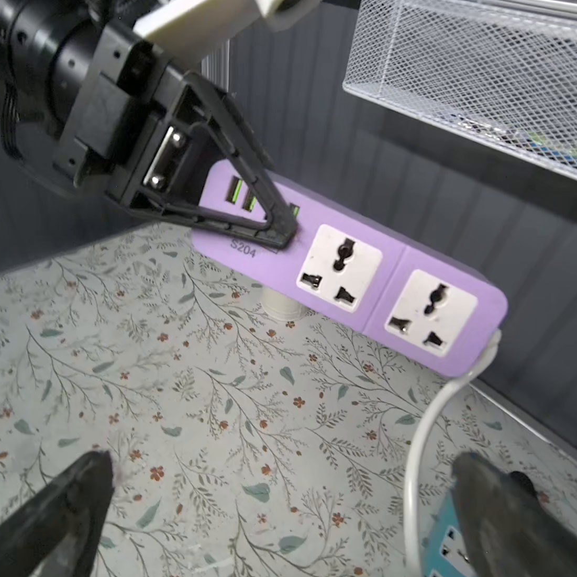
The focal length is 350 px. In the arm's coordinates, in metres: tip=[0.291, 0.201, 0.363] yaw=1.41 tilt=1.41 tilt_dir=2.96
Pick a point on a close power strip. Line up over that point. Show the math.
Close power strip: pixel (380, 284)
Going straight down, the gripper lands: below the image
Error right in the image ≈ 0.045 m
Error up in the image ≈ 0.090 m
Image right, in the arm's axes = (cos(yaw), sin(yaw)) = (cos(1.41), sin(1.41)) = (0.160, 0.987)
Image up, in the arm's axes = (-sin(yaw), cos(yaw)) = (-0.987, 0.160)
Move = error right × image right + error up × image up = 0.045 × (0.160, 0.987) + 0.090 × (-0.987, 0.160) = (-0.082, 0.059) m
Target = tip + move = (0.291, 0.201) + (-0.082, 0.059) = (0.209, 0.260) m
Distance to move = √((-0.082)² + 0.059²) = 0.101 m
Already lined up (within 0.02 m)? 0.101 ≥ 0.02, so no
